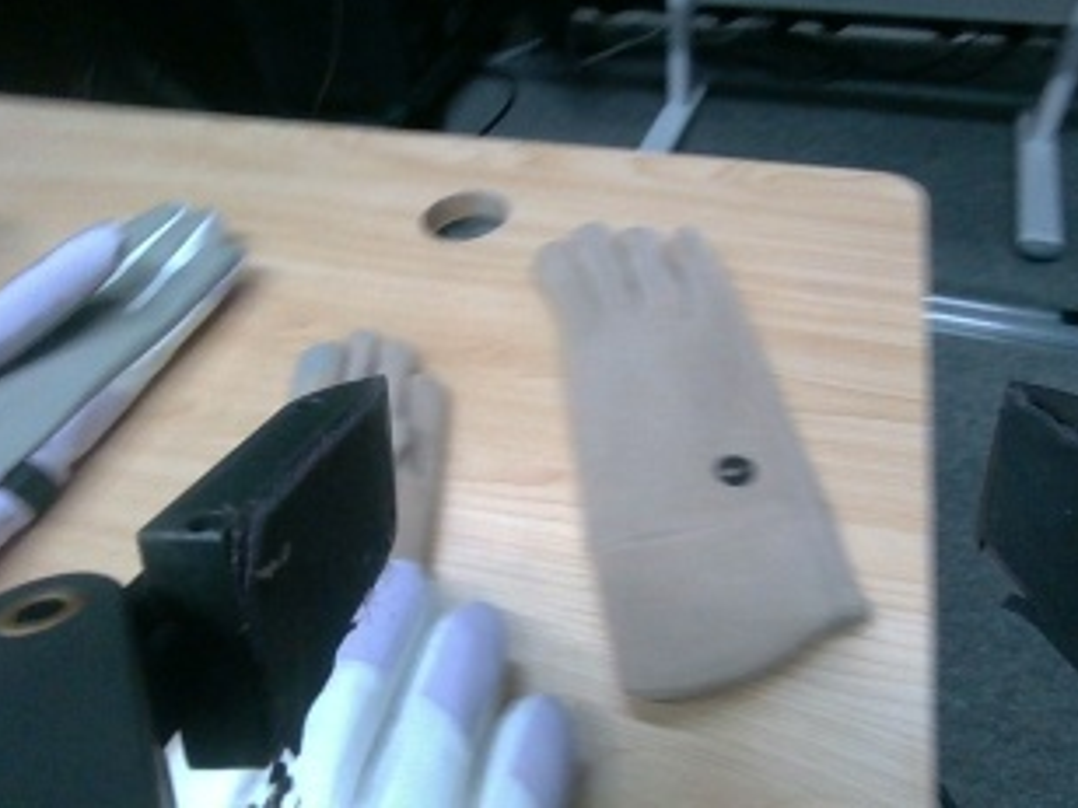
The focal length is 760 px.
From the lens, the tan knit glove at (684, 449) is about 29 centimeters away.
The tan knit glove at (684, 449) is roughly 9 centimeters across.
